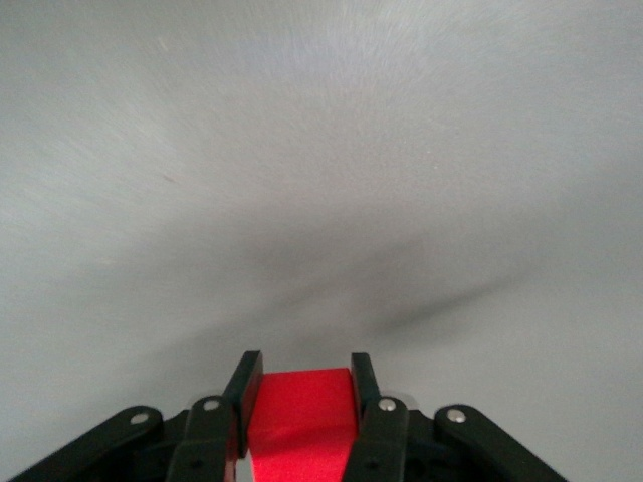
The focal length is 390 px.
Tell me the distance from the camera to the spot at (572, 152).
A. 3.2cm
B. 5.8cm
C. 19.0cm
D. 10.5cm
C
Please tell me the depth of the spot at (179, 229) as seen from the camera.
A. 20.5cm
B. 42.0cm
A
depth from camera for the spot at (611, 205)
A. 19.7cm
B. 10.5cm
A
